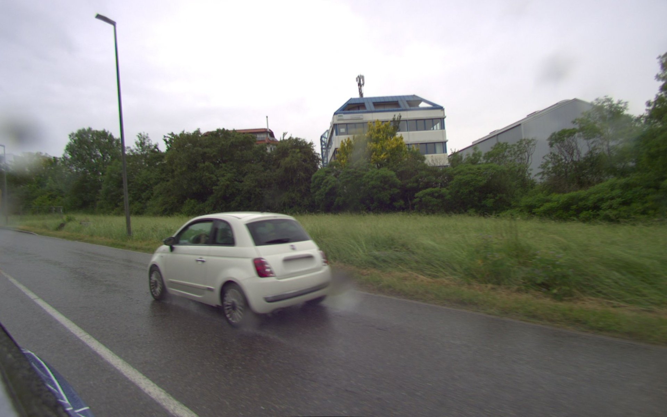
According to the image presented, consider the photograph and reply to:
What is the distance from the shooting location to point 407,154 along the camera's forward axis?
110ft

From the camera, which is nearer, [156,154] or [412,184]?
[412,184]

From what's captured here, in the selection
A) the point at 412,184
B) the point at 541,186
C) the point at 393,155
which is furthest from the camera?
the point at 393,155

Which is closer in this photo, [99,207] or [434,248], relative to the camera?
[434,248]

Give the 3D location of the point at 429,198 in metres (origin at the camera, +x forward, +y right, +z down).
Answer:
(27.44, 7.99, -0.70)

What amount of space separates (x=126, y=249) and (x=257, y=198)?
2237 cm

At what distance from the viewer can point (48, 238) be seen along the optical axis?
22.8 m

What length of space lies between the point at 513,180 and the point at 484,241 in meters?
24.3

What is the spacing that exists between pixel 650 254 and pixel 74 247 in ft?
67.9

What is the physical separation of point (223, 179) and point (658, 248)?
36.2 m

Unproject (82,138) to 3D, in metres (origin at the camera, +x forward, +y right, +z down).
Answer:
(57.60, -40.80, -11.11)

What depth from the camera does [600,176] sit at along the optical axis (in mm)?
28726

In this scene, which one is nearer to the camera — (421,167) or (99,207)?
(421,167)

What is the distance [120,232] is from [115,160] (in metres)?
51.6

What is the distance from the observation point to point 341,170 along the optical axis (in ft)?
124

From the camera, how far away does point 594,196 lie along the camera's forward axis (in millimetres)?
21457

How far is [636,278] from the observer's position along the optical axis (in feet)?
16.0

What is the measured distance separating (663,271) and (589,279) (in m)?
0.94

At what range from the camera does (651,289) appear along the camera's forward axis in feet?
15.3

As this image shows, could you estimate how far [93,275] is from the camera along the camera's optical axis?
29.0ft

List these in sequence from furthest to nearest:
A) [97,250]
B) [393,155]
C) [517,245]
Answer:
1. [393,155]
2. [97,250]
3. [517,245]

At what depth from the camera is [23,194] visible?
61590mm

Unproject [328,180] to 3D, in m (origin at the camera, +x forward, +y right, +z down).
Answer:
(31.94, 0.02, -2.38)
